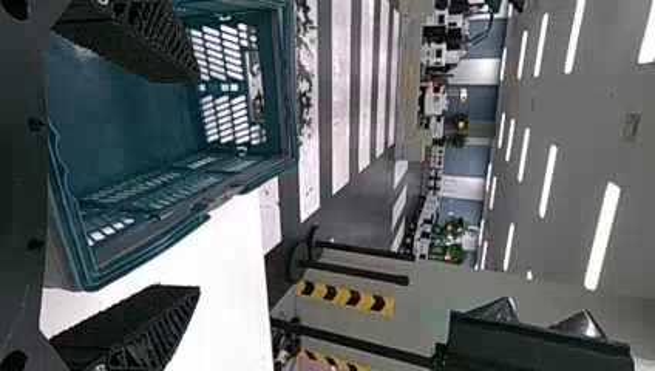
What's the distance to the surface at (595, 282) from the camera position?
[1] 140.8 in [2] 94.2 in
1
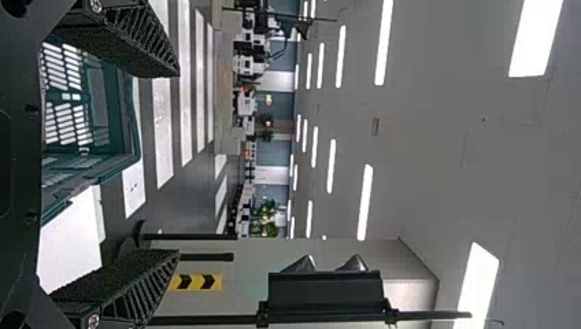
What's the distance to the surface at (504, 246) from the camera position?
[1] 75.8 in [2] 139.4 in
1
